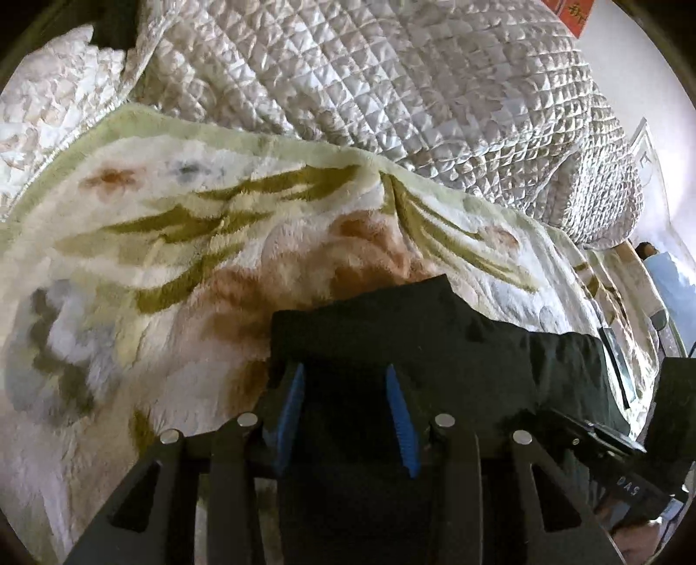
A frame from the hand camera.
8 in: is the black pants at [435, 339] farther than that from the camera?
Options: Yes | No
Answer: No
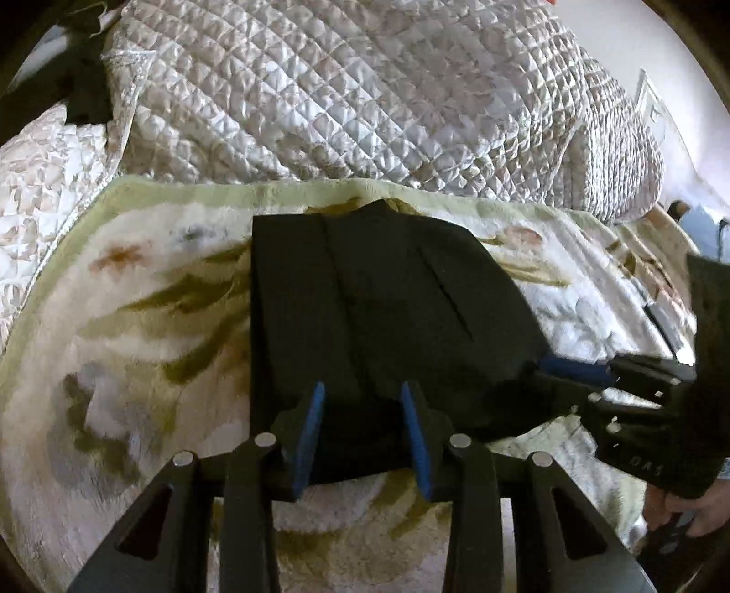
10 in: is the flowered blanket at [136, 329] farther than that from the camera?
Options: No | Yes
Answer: No
